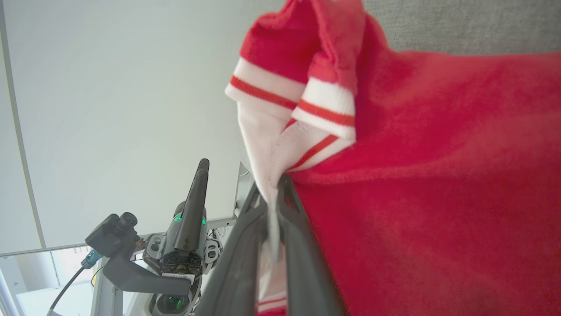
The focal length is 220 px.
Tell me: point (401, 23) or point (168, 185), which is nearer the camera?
Point (401, 23).

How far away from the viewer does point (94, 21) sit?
482 mm.

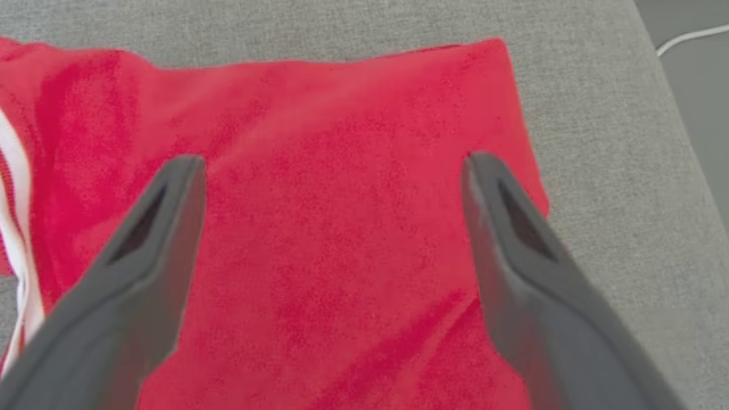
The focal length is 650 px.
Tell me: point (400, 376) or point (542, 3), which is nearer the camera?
Point (400, 376).

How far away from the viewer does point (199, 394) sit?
197 mm.

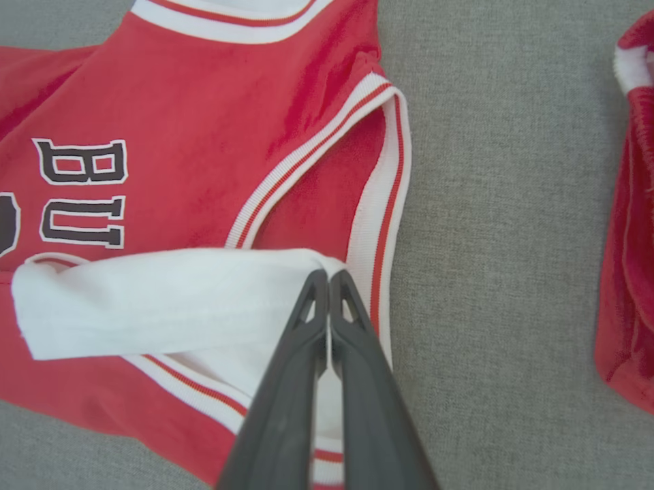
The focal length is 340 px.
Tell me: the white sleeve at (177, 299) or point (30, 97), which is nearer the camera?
The white sleeve at (177, 299).

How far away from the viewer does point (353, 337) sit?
74 mm.

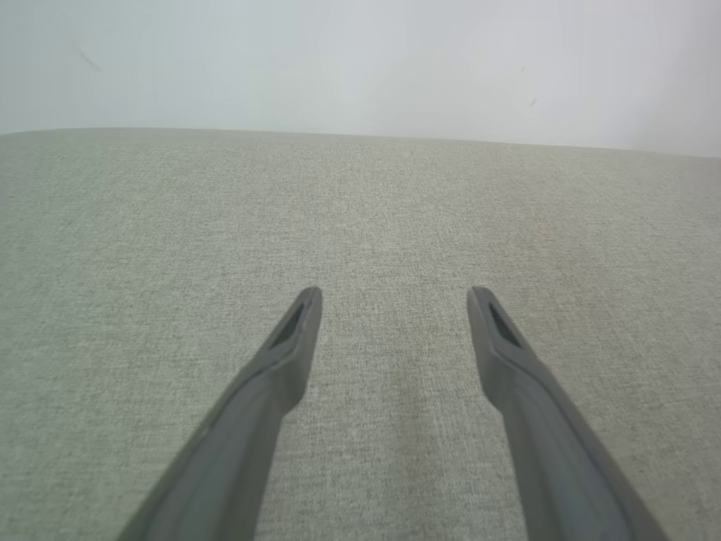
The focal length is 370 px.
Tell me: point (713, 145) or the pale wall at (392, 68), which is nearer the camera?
The pale wall at (392, 68).

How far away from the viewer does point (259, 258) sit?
199 mm.

